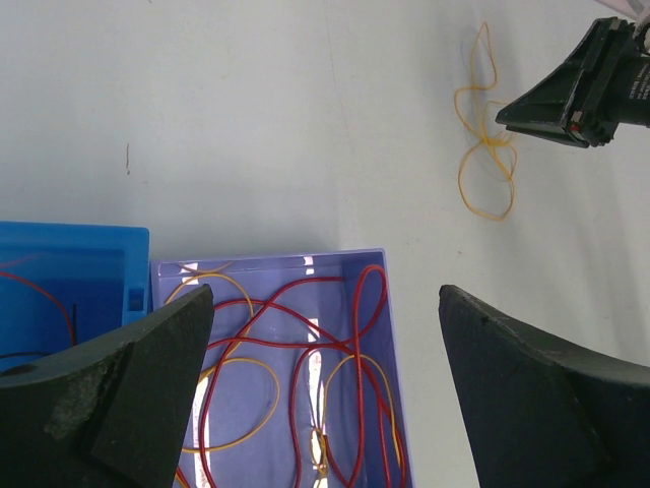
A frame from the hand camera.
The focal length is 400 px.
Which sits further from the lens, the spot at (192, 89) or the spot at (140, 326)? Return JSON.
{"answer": "spot at (192, 89)"}
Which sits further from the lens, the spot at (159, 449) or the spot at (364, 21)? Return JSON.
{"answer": "spot at (364, 21)"}
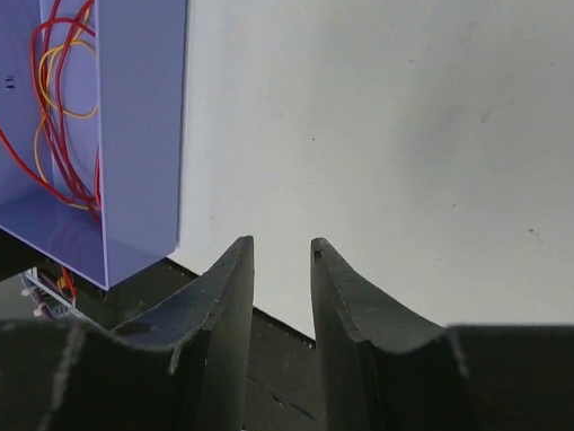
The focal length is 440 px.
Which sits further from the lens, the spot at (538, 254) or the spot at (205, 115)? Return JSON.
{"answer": "spot at (205, 115)"}
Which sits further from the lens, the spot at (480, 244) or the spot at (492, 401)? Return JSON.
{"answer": "spot at (480, 244)"}
